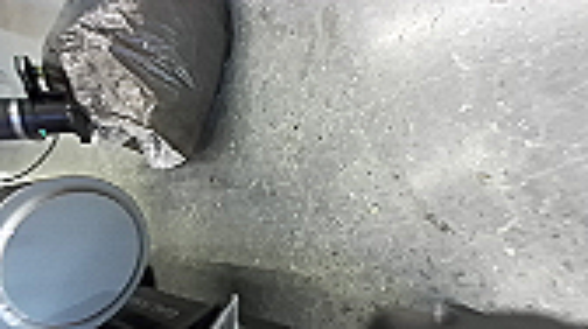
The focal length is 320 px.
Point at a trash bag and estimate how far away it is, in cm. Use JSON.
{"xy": [134, 50], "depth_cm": 41.7}
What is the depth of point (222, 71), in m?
0.547
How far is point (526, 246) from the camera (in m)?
0.295
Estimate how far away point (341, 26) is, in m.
0.417
